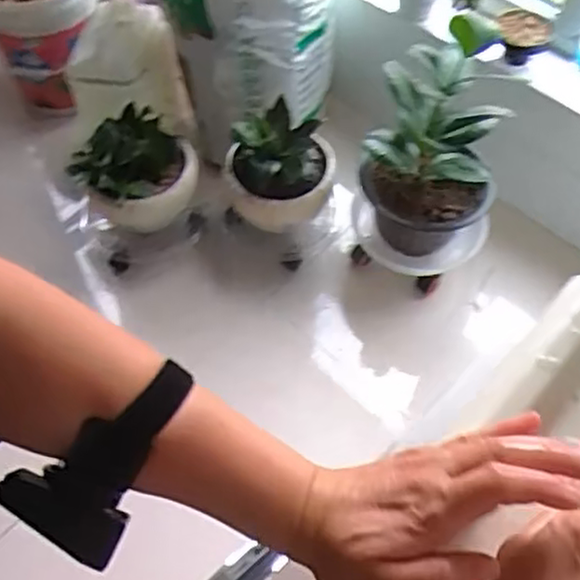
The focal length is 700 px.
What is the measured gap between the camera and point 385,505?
1.221 ft

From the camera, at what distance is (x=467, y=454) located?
14.73 inches

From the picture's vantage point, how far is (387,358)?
188.7 centimetres

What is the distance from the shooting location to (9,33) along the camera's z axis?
163.1cm

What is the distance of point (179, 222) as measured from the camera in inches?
67.52

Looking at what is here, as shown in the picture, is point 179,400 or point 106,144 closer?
point 179,400

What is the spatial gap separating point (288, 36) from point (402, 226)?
1.519ft

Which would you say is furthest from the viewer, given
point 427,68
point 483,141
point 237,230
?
point 237,230

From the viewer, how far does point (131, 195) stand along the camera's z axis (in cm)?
140.9

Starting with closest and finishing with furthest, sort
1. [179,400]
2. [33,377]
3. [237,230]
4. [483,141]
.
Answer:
[33,377] < [179,400] < [483,141] < [237,230]

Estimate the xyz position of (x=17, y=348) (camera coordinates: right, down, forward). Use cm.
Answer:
(-13.2, 2.8, 34.3)

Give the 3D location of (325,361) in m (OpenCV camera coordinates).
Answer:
(0.078, 0.158, 1.551)

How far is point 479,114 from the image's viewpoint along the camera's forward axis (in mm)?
1254

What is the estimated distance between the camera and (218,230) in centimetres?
168.1

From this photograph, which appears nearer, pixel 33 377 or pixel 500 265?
pixel 33 377

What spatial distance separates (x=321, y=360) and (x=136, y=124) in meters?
0.649

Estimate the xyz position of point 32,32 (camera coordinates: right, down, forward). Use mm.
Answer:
(-599, -599, 1602)

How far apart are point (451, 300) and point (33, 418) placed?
130.4 cm

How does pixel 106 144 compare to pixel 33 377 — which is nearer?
pixel 33 377

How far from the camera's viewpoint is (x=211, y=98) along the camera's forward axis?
1.530 m

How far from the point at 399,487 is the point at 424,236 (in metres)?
1.104

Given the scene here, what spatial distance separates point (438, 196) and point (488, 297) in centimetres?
46.2

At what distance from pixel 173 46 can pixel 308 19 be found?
0.418 metres
